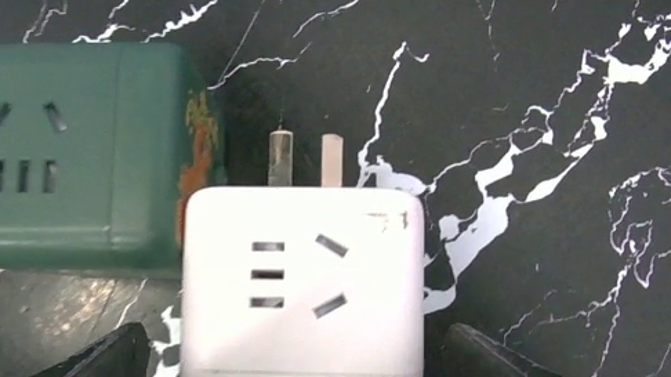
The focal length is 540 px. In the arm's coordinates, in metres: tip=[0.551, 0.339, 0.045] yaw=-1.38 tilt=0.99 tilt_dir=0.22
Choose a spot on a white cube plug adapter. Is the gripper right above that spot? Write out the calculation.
White cube plug adapter: at (303, 278)
Spot straight below the gripper: (294, 334)
Error right in the picture ~ 0.003 m
Error up in the picture ~ 0.013 m
Picture right, in the arm's axes = (cos(yaw), sin(yaw)) = (cos(-1.38), sin(-1.38)) = (0.190, -0.982)
Picture up, in the arm's axes = (-sin(yaw), cos(yaw)) = (0.982, 0.190)
Move = error right * picture right + error up * picture up = 0.003 * (0.190, -0.982) + 0.013 * (0.982, 0.190) = (0.013, 0.000) m
Goal = tip + move = (0.551, 0.339) + (0.013, 0.000) = (0.564, 0.339) m
Distance to move = sqrt(0.013**2 + 0.000**2) = 0.013 m
Lined up (within 0.02 m)? 0.013 < 0.02, so yes
